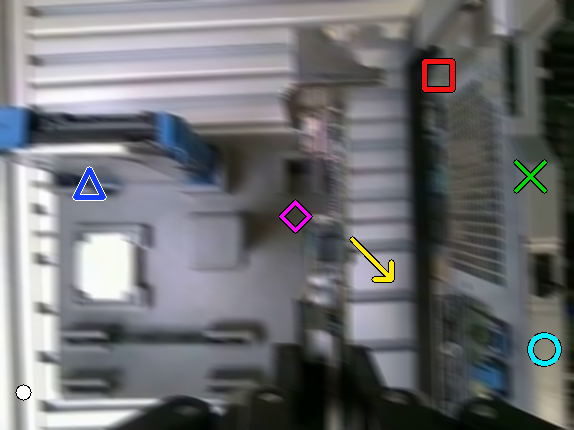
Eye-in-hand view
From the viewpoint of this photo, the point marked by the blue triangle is 36.2 cm away.
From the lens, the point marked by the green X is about 22.1 cm away.
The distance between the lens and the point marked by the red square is 33.9 cm.
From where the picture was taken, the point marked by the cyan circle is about 22.3 cm away.
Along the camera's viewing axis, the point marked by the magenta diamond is 38.9 cm out.
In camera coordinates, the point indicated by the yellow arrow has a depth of 39.4 cm.
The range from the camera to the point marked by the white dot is 40.0 cm.
